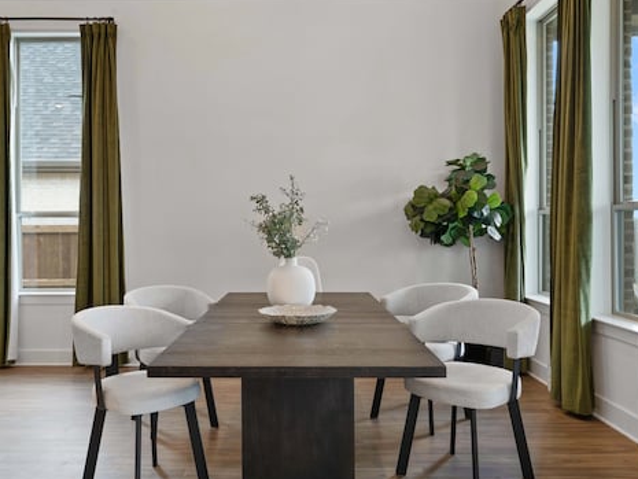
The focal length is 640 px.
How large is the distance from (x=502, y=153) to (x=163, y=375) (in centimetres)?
415

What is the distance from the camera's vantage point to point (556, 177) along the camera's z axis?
4.15m

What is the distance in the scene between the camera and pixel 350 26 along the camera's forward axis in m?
5.35

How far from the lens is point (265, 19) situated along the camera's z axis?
5319 mm

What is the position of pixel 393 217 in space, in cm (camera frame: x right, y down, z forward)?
(61, -18, 536)

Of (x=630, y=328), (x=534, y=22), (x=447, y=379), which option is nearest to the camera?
(x=447, y=379)

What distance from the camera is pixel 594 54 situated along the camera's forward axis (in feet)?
12.8

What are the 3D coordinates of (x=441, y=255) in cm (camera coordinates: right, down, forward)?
(102, 14, 539)

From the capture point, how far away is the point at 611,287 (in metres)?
3.92

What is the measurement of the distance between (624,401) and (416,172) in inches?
97.0

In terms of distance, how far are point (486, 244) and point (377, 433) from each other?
7.84 feet

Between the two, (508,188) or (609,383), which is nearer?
(609,383)

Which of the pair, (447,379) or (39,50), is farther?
(39,50)

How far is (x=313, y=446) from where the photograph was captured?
2532 mm

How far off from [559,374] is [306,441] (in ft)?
7.22

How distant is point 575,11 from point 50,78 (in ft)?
13.5

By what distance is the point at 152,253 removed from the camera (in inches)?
209

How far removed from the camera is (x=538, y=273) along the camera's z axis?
5130 millimetres

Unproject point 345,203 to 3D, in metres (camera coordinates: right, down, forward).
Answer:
(0.21, -0.30, 5.35)

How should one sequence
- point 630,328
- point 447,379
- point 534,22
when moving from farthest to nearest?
point 534,22 > point 630,328 > point 447,379

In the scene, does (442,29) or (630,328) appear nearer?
(630,328)

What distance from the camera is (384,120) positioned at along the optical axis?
5.37 m

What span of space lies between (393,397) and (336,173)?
197 centimetres
